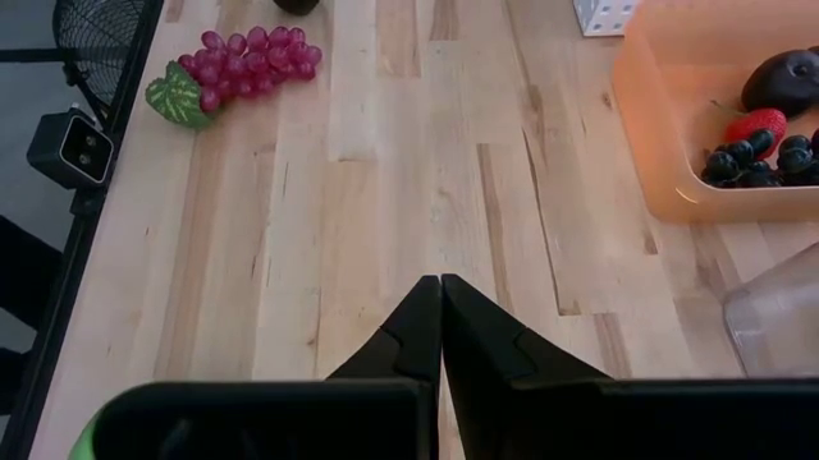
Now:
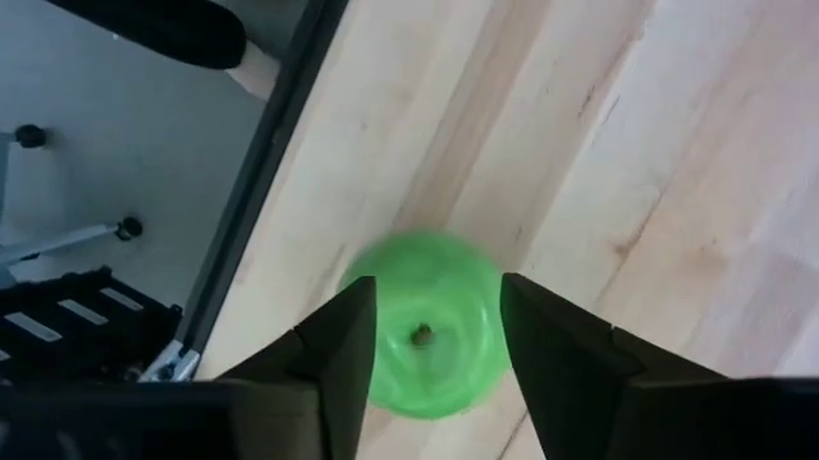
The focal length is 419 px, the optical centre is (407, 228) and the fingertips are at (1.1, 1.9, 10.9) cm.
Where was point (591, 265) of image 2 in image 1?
[298, 361]
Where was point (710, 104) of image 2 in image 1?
[322, 238]
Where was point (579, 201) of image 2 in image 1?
[272, 327]
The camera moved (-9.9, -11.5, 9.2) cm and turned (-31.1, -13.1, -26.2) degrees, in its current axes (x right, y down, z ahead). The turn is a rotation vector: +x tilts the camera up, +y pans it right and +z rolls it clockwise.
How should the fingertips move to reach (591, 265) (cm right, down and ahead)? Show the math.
In image 1: (298, 361)
Lens distortion: small
Corrected for the turn = (298, 361) rotated by (31.1, 13.1, 26.2) degrees = (401, 95)
Shift in x = 401 - 591 = -190 px
Pixels from centre = 401 - 407 = -6 px
Depth = (focal length * move right - pixels from centre * move ahead) / shift = (419 * (-9.9) - (-6) * 9.2) / (-190) = (-4148.1 - (-55.2)) / (-190) = -4092.9 / (-190) = 21.5 cm
Right of the camera = (x - centre x) * depth / focal length = (591 - 407) * 21.5 / 419 = 9.4 cm
Down from the camera = (y - centre y) * depth / focal length = (265 - 228) * 21.5 / 419 = 1.9 cm
From the fingertips = (right, down, depth) - fingertips = (9.4, 1.9, 21.5) - (1.1, 1.9, 10.9) = (8.3, 0.0, 10.6) cm
Would closing now pinch that exact spot? no
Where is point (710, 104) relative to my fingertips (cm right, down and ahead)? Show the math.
In image 1: (322, 238)
Lens distortion: small
Corrected for the turn = (322, 238) rotated by (31.1, 13.1, 26.2) degrees = (475, -25)
Shift in x = 475 - 710 = -235 px
Pixels from centre = 475 - 407 = 68 px
Depth = (focal length * move right - pixels from centre * move ahead) / shift = (419 * (-9.9) - 68 * 9.2) / (-235) = (-4148.1 - 625.6) / (-235) = -4773.7 / (-235) = 20.3 cm
Right of the camera ≈ 14.9 cm
Down from the camera ≈ -6.1 cm
From the fingertips = (right, down, depth) - fingertips = (14.9, -6.1, 20.3) - (1.1, 1.9, 10.9) = (13.8, -8.0, 9.4) cm
Would closing now pinch that exact spot? no
